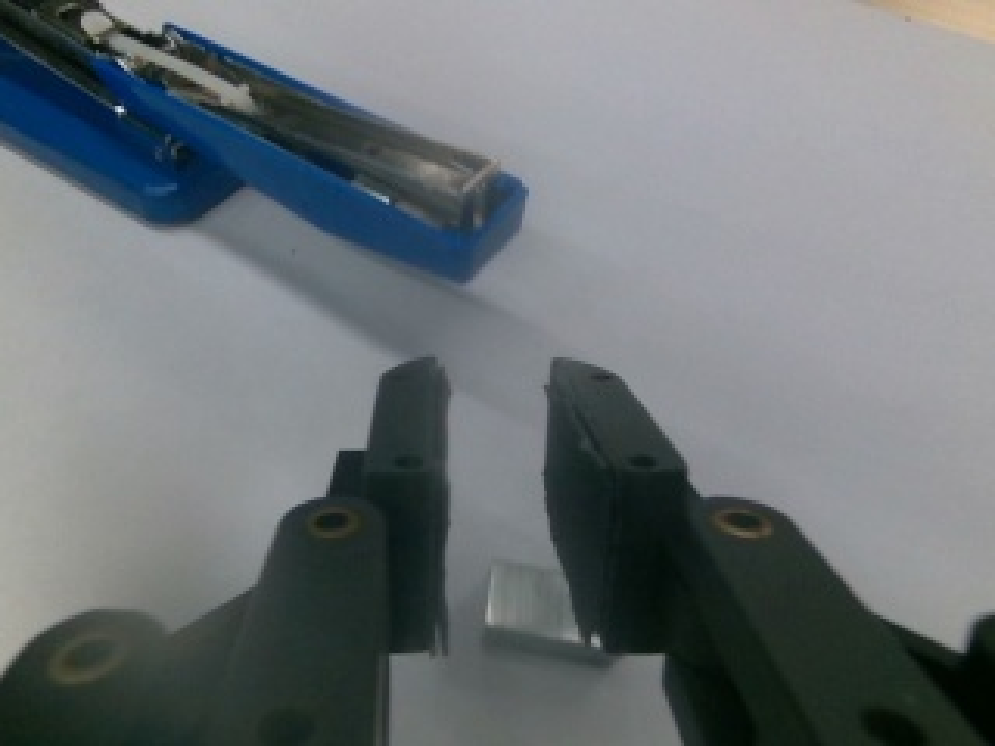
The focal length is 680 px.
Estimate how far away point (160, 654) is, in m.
0.058
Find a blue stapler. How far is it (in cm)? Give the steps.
Location: (147, 113)
Edge pixels: (158, 223), (230, 51)
Apparent span = sqrt((230 - 158)^2 + (223 - 51)^2) = 186 px
Actual span ≈ 4.7 cm
Distance from the camera = focal length * actual span / apparent span = 680 * 4.7 / 186 = 17.2 cm
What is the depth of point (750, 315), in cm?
16.7
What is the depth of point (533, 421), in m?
0.147
